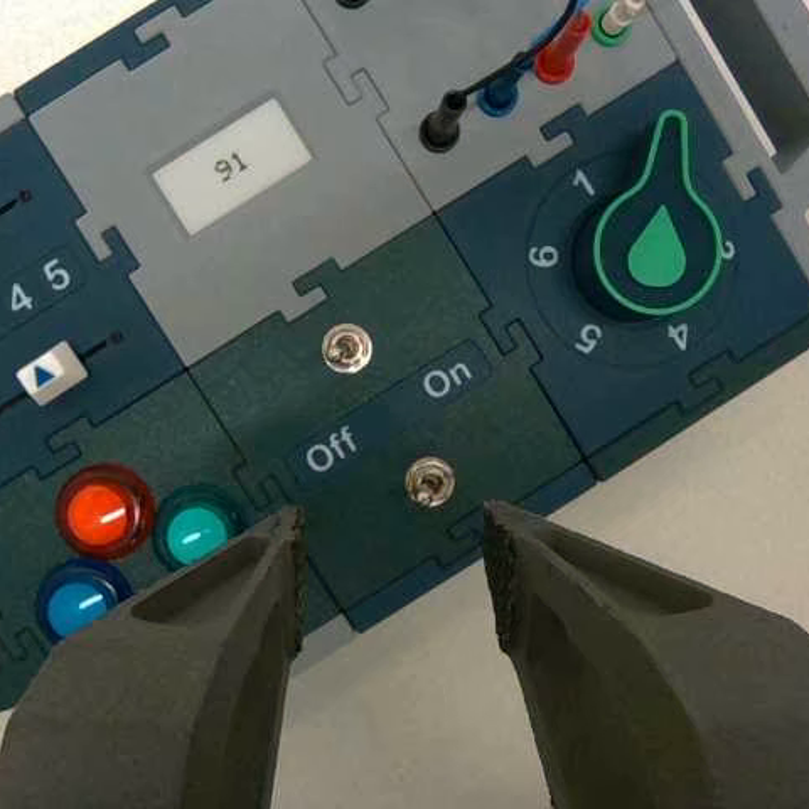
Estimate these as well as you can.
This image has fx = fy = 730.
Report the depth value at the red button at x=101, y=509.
around 9.6 inches
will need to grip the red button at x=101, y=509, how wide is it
around 1.3 inches
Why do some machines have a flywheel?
A flywheel stores rotational energy and helps keep the machine's speed steady.
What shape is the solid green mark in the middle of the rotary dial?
It is shaped like a teardrop.
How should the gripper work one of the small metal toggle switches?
Push the lever gently sideways.
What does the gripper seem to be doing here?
It seems to be reaching toward a control panel to operate one of its controls.
